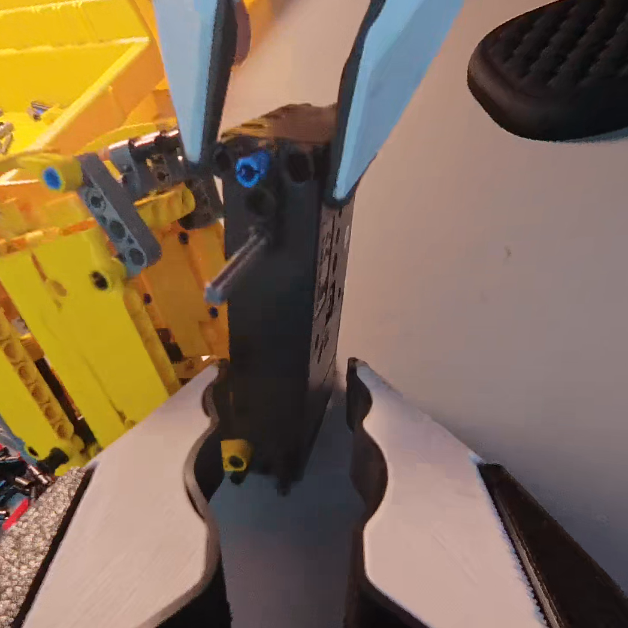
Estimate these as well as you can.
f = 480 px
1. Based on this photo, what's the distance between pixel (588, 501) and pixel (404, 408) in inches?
4.0
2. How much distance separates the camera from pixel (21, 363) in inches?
5.3
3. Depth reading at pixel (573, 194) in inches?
10.8
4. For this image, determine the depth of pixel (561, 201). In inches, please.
10.7
